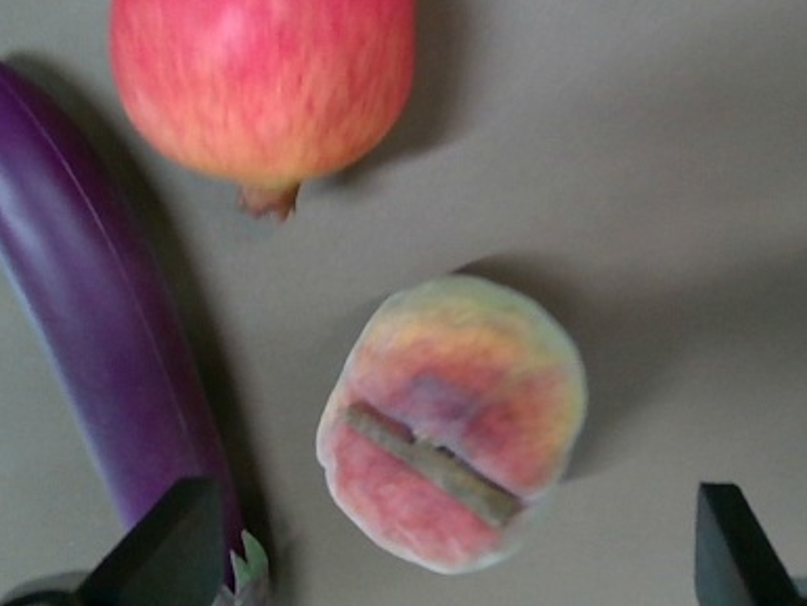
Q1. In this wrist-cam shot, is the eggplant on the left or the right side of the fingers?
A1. Left

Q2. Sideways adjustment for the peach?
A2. 0.6 centimetres to the left

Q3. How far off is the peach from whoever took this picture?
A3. 20.5 centimetres

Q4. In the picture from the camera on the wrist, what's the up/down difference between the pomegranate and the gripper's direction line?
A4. 9.4 centimetres up

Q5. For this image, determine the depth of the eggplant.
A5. 23.7 centimetres

